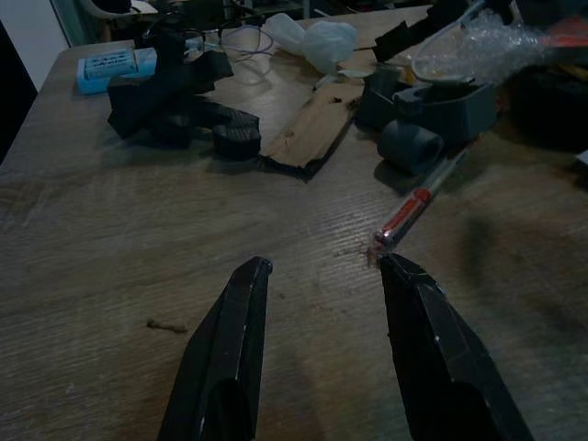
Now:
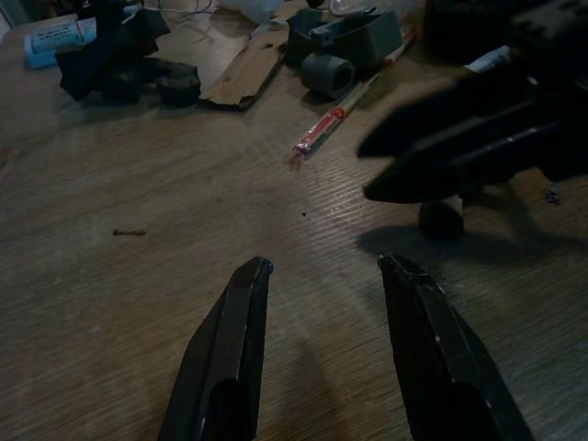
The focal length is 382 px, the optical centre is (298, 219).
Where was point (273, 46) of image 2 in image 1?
[342, 102]
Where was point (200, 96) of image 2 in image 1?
[260, 152]
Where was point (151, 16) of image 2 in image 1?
[218, 60]
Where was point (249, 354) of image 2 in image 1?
on the gripper
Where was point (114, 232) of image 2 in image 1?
[148, 324]
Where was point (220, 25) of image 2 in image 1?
[280, 69]
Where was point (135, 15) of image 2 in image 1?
[200, 55]
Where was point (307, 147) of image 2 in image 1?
[388, 237]
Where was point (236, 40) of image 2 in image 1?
[298, 89]
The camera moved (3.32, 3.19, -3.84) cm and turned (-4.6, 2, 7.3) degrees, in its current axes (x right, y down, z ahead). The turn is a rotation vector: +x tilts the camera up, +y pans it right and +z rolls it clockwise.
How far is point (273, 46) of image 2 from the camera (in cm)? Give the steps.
In image 1: (342, 102)
Lens distortion: small
Corrected for the turn = (342, 102) rotated by (4.6, -2, -7.3) degrees = (312, 64)
Shift in x = 312 - 273 = 39 px
Pixels from centre = 312 - 298 = 14 px
Depth = (focal length · move right - pixels from centre · move ahead) / shift = (382 · 3.32 - 14 · (-3.84)) / 39 = (1268.24 - (-53.76)) / 39 = 1322 / 39 = 33.9 cm
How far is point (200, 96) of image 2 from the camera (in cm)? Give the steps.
In image 1: (260, 152)
Lens distortion: small
Corrected for the turn = (260, 152) rotated by (4.6, -2, -7.3) degrees = (235, 126)
Shift in x = 235 - 200 = 35 px
Pixels from centre = 235 - 298 = -63 px
Depth = (focal length · move right - pixels from centre · move ahead) / shift = (382 · 3.32 - (-63) · (-3.84)) / 35 = (1268.24 - 241.92) / 35 = 1026.32 / 35 = 29.3 cm
